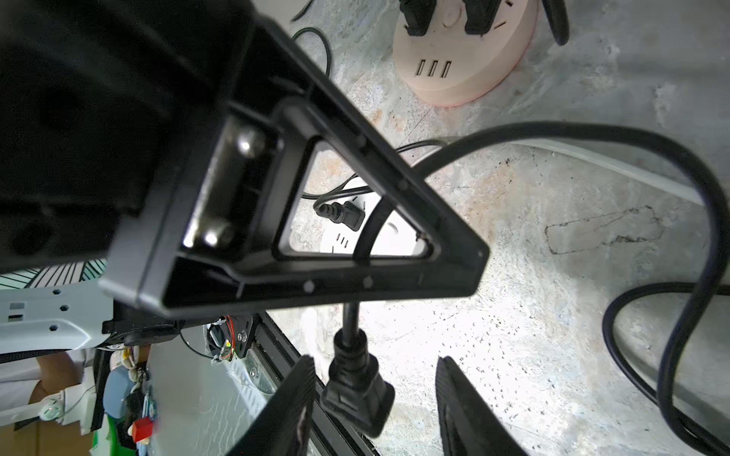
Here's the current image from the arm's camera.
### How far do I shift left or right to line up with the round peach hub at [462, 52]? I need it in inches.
Right by 2.6 inches.

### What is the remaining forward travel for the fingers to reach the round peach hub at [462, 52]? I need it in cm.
16.4 centimeters.

